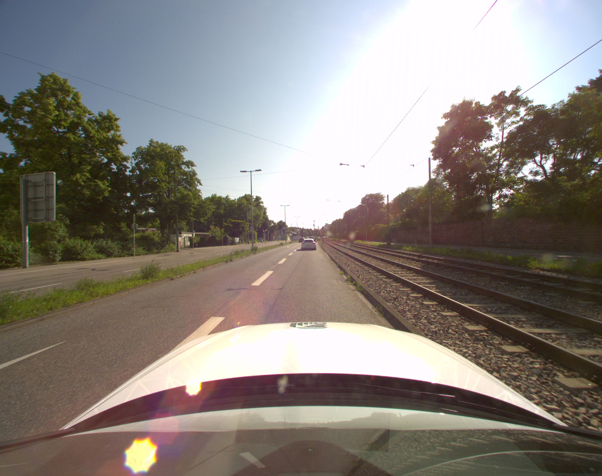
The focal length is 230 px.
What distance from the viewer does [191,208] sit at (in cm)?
3021

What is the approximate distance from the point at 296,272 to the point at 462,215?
65.9 ft

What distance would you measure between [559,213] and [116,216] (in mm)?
37262

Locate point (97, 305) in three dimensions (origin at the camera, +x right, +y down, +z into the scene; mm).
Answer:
(-4872, 1584, 5287)

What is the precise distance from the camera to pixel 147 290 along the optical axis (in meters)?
6.69

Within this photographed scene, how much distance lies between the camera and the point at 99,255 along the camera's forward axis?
766 inches

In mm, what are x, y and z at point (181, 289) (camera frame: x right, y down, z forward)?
(-3694, 1555, 6755)

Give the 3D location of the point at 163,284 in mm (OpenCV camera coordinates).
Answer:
(-4796, 1583, 7616)

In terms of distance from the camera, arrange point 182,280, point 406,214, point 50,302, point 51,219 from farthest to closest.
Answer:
point 406,214 > point 51,219 > point 182,280 > point 50,302

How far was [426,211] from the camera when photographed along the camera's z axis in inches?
1152

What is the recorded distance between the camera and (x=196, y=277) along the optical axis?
890cm

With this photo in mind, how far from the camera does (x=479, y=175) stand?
1825 cm

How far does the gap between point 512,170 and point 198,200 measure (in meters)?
32.7

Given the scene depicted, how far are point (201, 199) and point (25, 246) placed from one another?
58.7 ft

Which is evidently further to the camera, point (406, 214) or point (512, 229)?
point (406, 214)

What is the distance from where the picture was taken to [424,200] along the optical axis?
2896cm

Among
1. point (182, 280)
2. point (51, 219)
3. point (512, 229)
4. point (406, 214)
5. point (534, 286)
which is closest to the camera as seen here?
point (534, 286)

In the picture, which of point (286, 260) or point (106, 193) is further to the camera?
point (106, 193)

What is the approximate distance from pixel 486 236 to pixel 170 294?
2335 cm

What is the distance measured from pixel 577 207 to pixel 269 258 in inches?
729

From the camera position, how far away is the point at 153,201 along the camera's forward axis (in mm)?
26934

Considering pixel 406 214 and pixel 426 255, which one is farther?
pixel 406 214

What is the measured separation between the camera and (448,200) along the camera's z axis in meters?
25.0
